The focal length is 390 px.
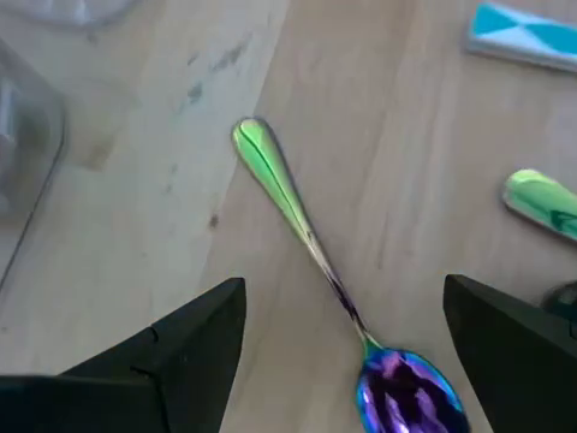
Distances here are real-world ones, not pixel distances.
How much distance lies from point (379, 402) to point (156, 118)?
4.97 inches

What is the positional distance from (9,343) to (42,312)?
1.5 centimetres

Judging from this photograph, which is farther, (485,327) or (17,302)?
(17,302)

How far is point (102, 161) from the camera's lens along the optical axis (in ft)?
0.482

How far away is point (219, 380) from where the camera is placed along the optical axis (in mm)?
85

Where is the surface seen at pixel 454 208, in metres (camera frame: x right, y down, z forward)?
(0.060, -0.003, 0.138)

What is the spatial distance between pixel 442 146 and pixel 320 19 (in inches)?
2.70

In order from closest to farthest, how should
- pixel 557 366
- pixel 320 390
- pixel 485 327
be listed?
pixel 557 366 → pixel 485 327 → pixel 320 390

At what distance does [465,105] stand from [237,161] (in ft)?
0.291

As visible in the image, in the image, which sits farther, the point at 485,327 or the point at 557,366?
the point at 485,327

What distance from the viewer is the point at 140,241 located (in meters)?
0.142

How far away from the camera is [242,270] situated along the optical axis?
138 millimetres

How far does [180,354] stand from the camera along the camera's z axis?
67 millimetres

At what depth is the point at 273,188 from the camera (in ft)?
0.461

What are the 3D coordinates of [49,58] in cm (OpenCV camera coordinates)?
(-9.2, -6.1, 15.4)

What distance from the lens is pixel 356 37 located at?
0.494 ft

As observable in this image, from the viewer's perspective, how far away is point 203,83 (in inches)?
5.91

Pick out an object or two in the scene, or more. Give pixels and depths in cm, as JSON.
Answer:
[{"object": "spoon", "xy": [315, 254], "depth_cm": 13.7}]
